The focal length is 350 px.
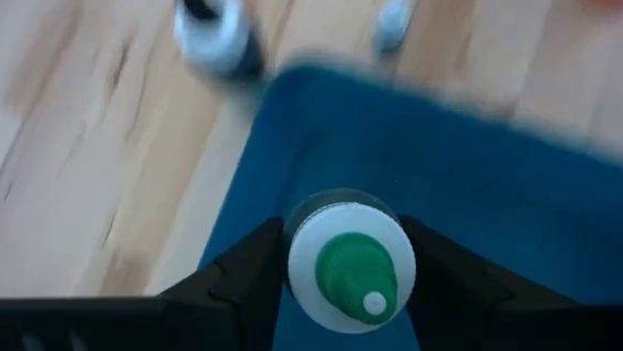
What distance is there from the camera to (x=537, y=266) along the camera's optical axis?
0.661 ft

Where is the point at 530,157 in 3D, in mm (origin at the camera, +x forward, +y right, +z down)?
(163, 102, -8)

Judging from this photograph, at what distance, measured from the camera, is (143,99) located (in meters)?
0.237

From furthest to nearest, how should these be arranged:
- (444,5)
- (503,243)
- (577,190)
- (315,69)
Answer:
1. (444,5)
2. (503,243)
3. (577,190)
4. (315,69)

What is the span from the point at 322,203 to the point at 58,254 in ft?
0.725

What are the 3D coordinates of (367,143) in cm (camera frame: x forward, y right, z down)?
(21.7, 3.4, -2.0)

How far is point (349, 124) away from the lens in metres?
0.204

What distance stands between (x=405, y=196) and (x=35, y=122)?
0.256m

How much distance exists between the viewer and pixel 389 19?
18.6cm

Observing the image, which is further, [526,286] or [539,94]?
[539,94]

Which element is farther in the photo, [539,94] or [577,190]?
[539,94]

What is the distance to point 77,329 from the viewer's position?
1.38 inches

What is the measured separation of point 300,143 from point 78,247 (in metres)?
0.160

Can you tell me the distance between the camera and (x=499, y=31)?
0.722ft

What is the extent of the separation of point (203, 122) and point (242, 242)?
163mm

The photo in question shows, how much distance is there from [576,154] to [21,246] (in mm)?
320

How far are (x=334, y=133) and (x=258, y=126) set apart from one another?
0.069 metres

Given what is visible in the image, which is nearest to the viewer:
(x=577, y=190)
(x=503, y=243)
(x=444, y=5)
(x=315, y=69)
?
(x=315, y=69)

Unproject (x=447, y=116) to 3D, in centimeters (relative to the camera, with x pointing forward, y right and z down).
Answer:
(15.0, 5.8, -2.5)

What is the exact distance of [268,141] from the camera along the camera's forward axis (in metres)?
0.183

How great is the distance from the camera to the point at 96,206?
231mm

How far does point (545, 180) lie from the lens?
7.31 inches
